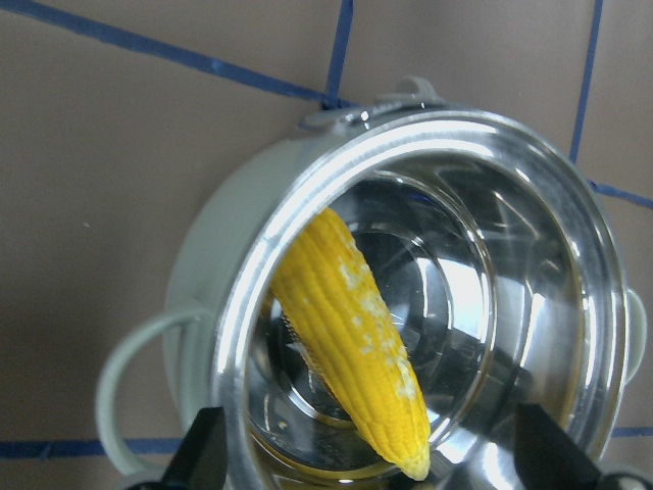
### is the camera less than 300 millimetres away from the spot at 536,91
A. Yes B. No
B. No

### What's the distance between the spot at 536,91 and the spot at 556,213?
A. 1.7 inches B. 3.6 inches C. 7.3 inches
C. 7.3 inches

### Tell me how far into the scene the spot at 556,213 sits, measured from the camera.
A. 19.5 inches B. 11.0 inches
B. 11.0 inches

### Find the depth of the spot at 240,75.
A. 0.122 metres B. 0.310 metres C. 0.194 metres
B. 0.310 metres

